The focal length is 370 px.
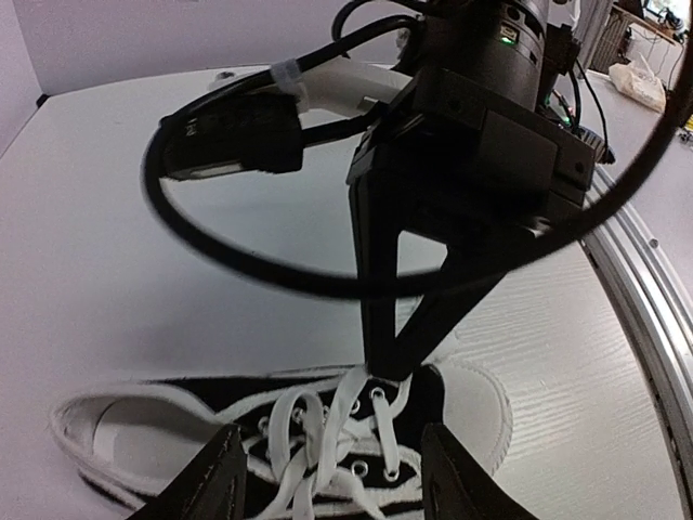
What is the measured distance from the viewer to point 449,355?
0.240 metres

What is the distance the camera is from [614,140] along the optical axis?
45.2 cm

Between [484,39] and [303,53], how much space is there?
50.9cm

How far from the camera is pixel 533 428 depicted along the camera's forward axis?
0.207 metres

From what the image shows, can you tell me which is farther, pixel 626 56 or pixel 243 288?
pixel 626 56

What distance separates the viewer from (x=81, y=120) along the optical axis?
0.409m

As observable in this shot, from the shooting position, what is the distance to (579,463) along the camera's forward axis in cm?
18.9

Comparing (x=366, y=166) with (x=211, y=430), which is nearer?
(x=366, y=166)

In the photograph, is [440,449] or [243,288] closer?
[440,449]

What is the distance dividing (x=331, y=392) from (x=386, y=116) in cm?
12.4

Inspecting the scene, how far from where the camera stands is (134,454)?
155 millimetres

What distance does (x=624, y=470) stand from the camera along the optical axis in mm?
181

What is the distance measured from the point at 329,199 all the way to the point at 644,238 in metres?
0.348

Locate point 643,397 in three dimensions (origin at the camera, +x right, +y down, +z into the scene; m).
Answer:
(0.256, 0.119, 0.217)

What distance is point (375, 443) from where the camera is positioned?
0.161m

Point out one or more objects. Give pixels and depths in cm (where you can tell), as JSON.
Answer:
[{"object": "black cable", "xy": [218, 255]}, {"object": "shoe", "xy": [218, 406], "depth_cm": 14.3}]

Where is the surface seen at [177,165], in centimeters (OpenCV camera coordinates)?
(-5.4, -3.0, 11.6)

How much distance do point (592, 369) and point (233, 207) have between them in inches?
13.13
